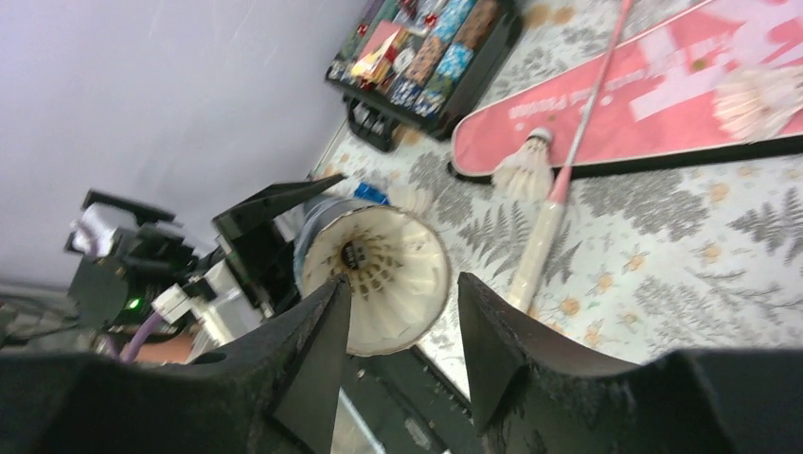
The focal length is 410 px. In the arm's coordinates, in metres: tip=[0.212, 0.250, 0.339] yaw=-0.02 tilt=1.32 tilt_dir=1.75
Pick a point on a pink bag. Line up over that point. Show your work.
Pink bag: at (653, 122)
Where the gripper would land: (618, 351)
Offset right in the picture: about 0.078 m
Offset up in the picture: about 0.219 m
Picture right, in the arm's axes = (cos(yaw), sin(yaw)) = (cos(-0.02), sin(-0.02)) = (1.000, -0.020)
Picture up, in the arm's axes = (-sin(yaw), cos(yaw)) = (0.020, 1.000)
Move = offset right * picture right + offset up * picture up = 0.078 * (1.000, -0.020) + 0.219 * (0.020, 1.000) = (0.082, 0.217) m
New position = tip + move = (0.212, 0.250) + (0.082, 0.217) = (0.294, 0.467) m
Distance to move = sqrt(0.082^2 + 0.217^2) = 0.232 m
Lined up already (within 0.02 m)? 0.232 >= 0.02, so no
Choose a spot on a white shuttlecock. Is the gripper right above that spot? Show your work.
White shuttlecock: at (759, 92)
Where the gripper would land: (618, 351)
Offset right in the picture: about 0.154 m
Offset up in the picture: about 0.189 m
Picture right, in the arm's axes = (cos(yaw), sin(yaw)) = (cos(-0.02), sin(-0.02)) = (1.000, -0.020)
Picture up, in the arm's axes = (-sin(yaw), cos(yaw)) = (0.020, 1.000)
Move = offset right * picture right + offset up * picture up = 0.154 * (1.000, -0.020) + 0.189 * (0.020, 1.000) = (0.158, 0.186) m
New position = tip + move = (0.212, 0.250) + (0.158, 0.186) = (0.370, 0.436) m
Distance to move = sqrt(0.158^2 + 0.186^2) = 0.244 m
Lined up (within 0.02 m)? 0.244 >= 0.02, so no
